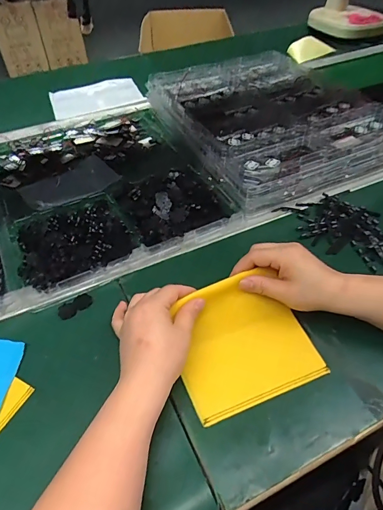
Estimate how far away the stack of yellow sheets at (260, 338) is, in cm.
41.2
